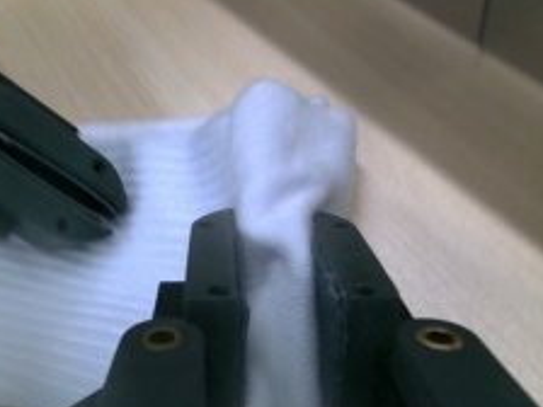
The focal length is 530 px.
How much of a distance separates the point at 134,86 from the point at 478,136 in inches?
3.88

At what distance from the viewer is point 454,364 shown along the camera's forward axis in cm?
6.2

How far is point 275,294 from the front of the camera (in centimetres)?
8.7

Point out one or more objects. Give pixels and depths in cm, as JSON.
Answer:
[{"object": "sock", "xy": [279, 163], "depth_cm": 9.6}]

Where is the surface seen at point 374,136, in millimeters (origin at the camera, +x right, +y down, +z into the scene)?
(26, -17, 137)

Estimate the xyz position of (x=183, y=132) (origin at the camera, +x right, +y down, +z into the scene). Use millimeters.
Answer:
(-24, -19, 140)

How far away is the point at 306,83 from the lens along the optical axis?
0.487ft

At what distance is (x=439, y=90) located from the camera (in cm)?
13.9

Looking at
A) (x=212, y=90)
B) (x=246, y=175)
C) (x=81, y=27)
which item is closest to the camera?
(x=246, y=175)

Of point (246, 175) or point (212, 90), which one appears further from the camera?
point (212, 90)

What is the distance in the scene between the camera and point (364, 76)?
0.145 meters

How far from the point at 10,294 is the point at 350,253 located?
9.3 centimetres

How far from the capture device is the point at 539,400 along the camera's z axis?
10.6 centimetres

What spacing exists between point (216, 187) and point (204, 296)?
0.053m

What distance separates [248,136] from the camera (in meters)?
0.098

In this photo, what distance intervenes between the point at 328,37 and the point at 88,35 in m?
0.081

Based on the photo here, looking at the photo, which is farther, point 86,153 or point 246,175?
point 86,153

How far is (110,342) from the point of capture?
0.374ft
